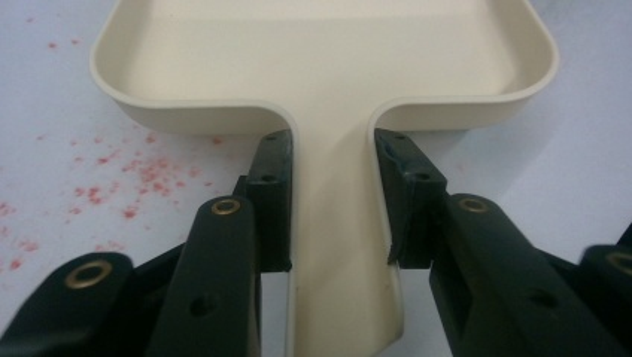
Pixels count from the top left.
1. Depth estimate for point [26, 49], please. Answer in a sentence.
Seen from the camera, point [26, 49] lies at a depth of 176 mm.
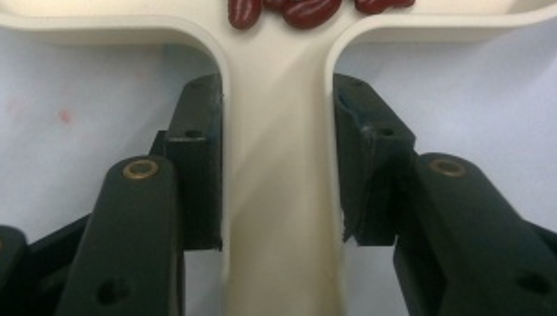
2. Depth estimate for point [399, 190], please. Answer in a sentence.
Seen from the camera, point [399, 190] lies at a depth of 72 mm.
